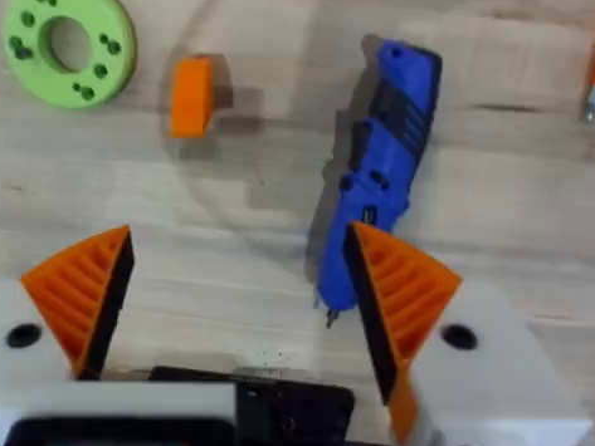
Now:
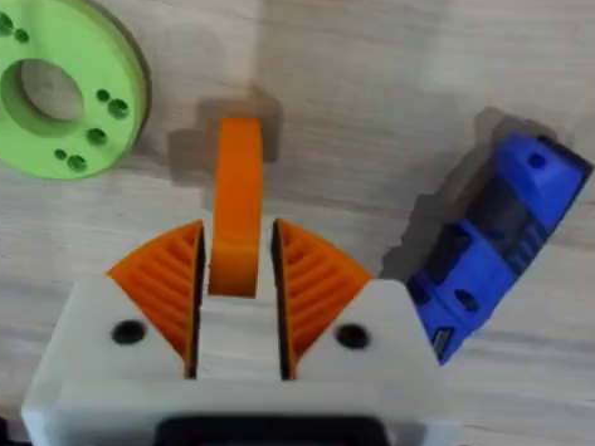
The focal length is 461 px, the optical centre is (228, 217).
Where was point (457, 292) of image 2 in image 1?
[370, 173]
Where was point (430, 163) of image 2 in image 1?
[339, 83]
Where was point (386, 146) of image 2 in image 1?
[305, 72]
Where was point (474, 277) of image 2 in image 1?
[379, 157]
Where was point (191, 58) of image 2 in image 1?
[162, 17]
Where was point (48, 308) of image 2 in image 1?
[66, 242]
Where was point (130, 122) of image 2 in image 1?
[122, 58]
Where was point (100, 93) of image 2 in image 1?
[101, 36]
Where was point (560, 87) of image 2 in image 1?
[414, 15]
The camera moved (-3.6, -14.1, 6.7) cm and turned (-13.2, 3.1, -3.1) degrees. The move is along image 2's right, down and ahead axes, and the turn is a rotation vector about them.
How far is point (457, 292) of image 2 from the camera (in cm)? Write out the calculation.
Match in image 1: (370, 173)
Lens distortion: small
Corrected for the turn = (370, 173) rotated by (13.2, -3.1, 3.1) degrees = (354, 71)
Disparity in y = 71 − 292 = -221 px
Pixels from centre = 71 − 217 = -146 px
Depth = (focal length × move down − pixels from centre × move ahead) ÷ disparity = (461 × (-14.1) − (-146) × 6.7) ÷ (-221) = (-6500.1 − (-978.2)) ÷ (-221) = -5521.9 ÷ (-221) = 25.0 cm
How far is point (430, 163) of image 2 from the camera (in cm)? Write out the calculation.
Match in image 1: (339, 83)
Lens distortion: small
Corrected for the turn = (339, 83) rotated by (13.2, -3.1, 3.1) degrees = (333, -34)
Disparity in y = -34 − 163 = -197 px
Pixels from centre = -34 − 217 = -251 px
Depth = (focal length × move down − pixels from centre × move ahead) ÷ disparity = (461 × (-14.1) − (-251) × 6.7) ÷ (-197) = (-6500.1 − (-1681.7)) ÷ (-197) = -4818.4 ÷ (-197) = 24.5 cm
